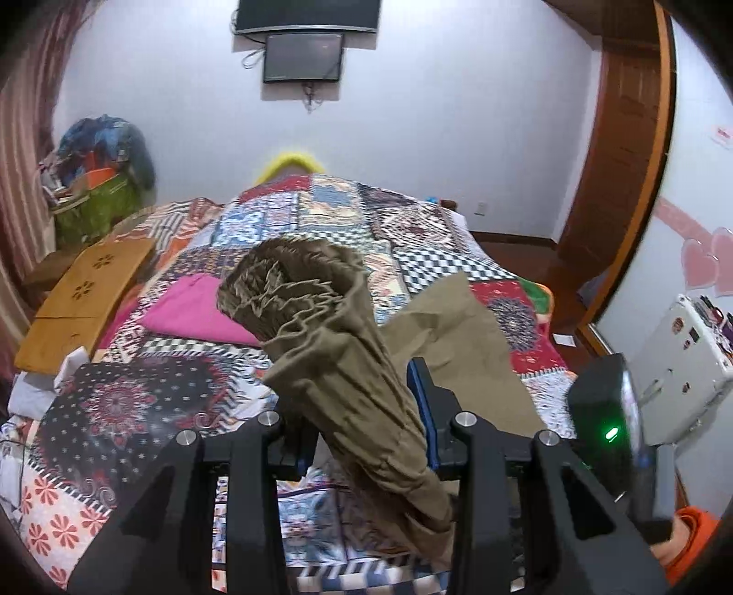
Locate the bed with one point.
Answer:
(136, 412)

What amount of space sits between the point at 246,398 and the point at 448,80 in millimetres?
1781

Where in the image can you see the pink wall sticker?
(722, 134)

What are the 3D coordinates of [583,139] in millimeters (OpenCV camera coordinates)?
(1751, -1263, 1497)

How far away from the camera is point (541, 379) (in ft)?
1.152

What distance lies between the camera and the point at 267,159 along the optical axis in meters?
1.385

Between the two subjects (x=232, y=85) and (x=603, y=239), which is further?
(x=603, y=239)

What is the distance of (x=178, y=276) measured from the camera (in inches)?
20.04

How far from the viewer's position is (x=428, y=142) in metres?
1.491

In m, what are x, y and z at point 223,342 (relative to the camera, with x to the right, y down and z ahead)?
(-0.208, 0.068, 0.368)

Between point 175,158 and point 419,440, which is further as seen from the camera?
point 175,158

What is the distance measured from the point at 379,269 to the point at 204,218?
2.564 feet

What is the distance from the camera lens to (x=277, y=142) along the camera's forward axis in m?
1.340

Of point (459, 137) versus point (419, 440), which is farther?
point (459, 137)

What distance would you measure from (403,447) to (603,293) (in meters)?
1.536

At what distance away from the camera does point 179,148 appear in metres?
1.188

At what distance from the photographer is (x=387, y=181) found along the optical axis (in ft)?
5.331

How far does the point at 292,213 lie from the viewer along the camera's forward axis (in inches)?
26.49

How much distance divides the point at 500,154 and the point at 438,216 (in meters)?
1.370
